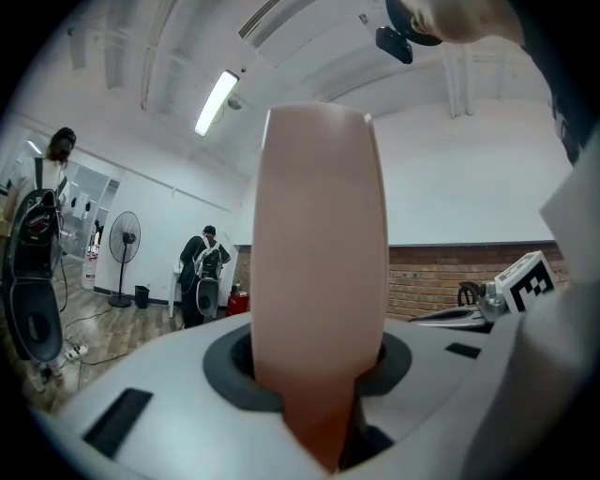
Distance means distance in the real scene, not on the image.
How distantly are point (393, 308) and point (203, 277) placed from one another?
79.64 inches

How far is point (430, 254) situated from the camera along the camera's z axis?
89.1 cm

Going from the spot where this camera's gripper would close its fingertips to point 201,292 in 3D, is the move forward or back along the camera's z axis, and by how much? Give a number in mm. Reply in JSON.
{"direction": "forward", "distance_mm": 1318}

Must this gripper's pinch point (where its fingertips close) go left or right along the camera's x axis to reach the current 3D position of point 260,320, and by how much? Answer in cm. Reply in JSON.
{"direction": "left", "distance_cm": 2.7}

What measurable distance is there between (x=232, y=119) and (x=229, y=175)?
51.70 inches

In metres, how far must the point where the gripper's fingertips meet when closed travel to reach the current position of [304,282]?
0.065

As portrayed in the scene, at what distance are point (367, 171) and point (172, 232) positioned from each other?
10.115ft

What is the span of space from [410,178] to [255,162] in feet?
9.486

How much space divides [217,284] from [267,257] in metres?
1.999

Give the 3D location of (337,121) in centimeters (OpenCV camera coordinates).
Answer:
(1.9, -6.4, 6.3)

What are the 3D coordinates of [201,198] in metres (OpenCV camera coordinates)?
(-2.048, -0.813, 2.421)

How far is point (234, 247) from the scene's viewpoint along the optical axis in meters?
2.870

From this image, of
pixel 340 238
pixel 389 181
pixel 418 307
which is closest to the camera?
pixel 340 238

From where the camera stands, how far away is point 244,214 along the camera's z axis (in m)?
2.858

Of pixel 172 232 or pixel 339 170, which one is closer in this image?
pixel 339 170

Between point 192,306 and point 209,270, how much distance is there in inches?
19.27

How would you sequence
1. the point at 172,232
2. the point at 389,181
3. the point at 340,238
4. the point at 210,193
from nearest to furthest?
the point at 340,238
the point at 389,181
the point at 172,232
the point at 210,193

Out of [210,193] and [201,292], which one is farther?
[210,193]

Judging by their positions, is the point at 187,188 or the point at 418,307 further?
the point at 187,188

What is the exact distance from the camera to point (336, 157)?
6.1 centimetres

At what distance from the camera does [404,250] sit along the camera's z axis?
3.397 ft

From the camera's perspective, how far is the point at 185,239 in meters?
2.184

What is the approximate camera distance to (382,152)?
1234mm

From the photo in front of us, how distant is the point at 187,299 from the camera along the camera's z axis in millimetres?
1336

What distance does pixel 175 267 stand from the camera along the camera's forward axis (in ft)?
5.929

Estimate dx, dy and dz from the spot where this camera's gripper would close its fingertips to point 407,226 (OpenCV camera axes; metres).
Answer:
(0.799, -0.149, 0.842)

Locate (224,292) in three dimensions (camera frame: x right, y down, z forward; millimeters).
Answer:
(-1638, 1113, 2621)
